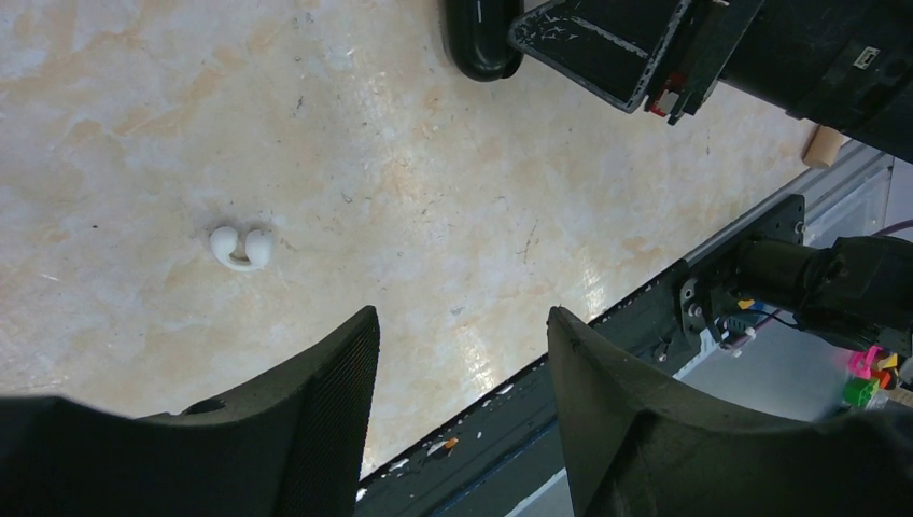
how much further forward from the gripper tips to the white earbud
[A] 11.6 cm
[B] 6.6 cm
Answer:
B
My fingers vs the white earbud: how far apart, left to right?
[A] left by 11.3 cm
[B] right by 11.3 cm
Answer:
A
